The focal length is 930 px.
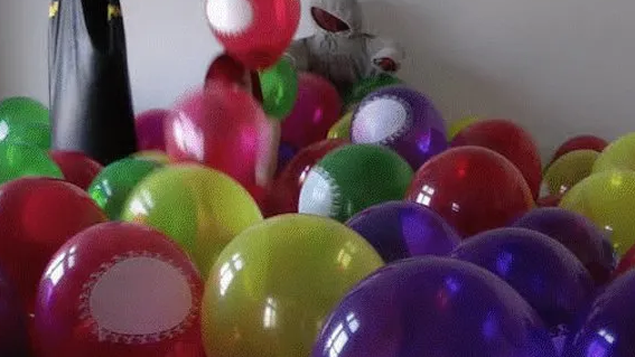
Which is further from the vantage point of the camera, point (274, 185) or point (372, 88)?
point (372, 88)

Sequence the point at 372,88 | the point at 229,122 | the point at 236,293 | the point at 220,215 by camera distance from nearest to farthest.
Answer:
the point at 236,293, the point at 220,215, the point at 229,122, the point at 372,88

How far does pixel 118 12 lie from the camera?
2394mm

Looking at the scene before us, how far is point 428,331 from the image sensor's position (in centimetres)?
94

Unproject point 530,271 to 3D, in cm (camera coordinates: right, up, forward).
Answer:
(29, -13, 129)

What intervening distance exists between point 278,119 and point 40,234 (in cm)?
114

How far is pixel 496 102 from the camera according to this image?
3265 mm

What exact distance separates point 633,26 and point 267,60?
1504mm

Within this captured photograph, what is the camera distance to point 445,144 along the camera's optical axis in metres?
2.49

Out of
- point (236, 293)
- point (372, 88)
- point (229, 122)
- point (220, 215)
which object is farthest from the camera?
point (372, 88)

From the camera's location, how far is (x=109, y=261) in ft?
3.97

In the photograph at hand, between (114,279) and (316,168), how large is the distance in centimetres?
82

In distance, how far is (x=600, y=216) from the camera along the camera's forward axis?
184 centimetres

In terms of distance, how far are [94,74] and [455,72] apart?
1420 mm

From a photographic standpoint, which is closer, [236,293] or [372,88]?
[236,293]

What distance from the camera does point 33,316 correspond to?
1286 millimetres

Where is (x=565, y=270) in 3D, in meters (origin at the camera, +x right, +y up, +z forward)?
(0.35, -0.13, 1.31)

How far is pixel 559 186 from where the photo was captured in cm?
250

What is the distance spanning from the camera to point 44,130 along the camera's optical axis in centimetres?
263

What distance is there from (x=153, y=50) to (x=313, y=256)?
234cm

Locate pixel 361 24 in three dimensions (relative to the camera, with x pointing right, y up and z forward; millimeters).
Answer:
(151, 535, 3211)

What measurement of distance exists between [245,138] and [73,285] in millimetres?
908

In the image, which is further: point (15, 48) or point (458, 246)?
point (15, 48)
